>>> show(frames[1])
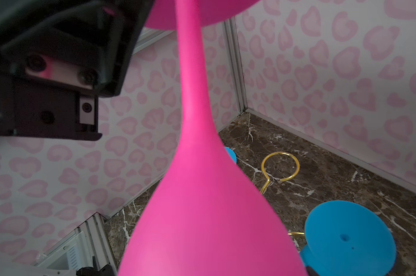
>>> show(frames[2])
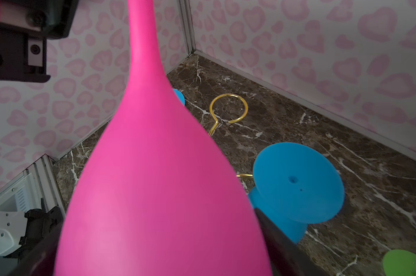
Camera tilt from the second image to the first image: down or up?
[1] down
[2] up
2
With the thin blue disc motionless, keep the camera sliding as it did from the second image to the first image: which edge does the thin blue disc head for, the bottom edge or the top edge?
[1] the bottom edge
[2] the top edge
1
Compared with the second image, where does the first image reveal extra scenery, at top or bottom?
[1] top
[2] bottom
1
